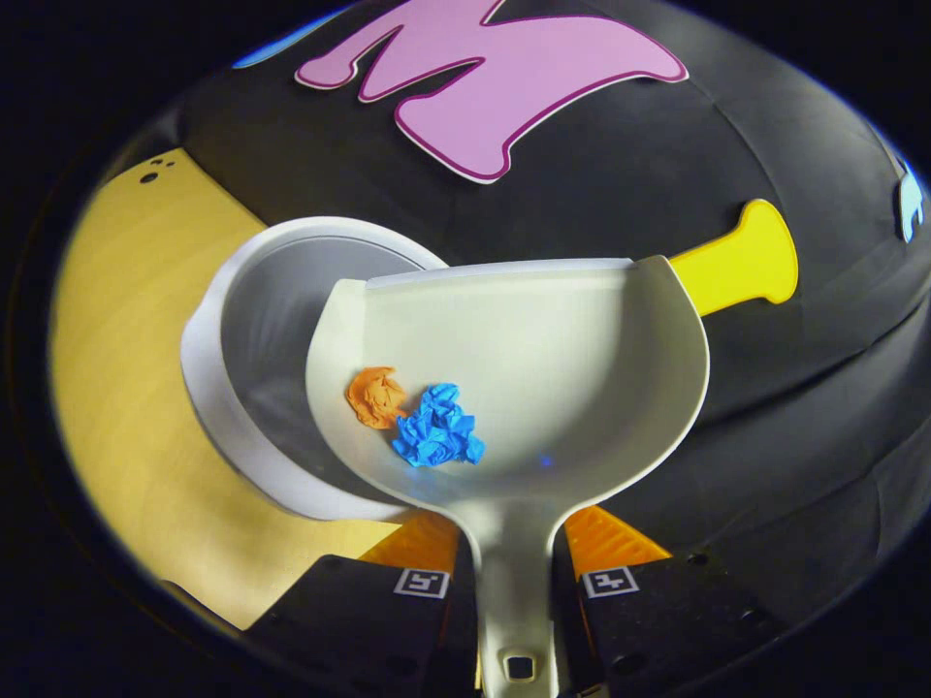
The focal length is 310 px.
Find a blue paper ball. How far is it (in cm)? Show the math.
Position in the image: (437, 438)
Edges: (396, 428), (475, 422)
Size in pixels = sqrt((475 - 396)**2 + (428 - 422)**2) = 79 px
Actual size ~ 4.1 cm
Depth = focal length * actual size / size in pixels = 310 * 4.1 / 79 = 16.1 cm
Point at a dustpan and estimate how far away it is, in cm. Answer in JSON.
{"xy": [567, 369], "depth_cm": 16.1}
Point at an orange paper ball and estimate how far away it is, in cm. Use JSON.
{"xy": [375, 396], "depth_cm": 15.2}
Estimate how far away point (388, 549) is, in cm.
8.2
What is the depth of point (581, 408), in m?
0.156
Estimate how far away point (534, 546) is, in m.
0.089
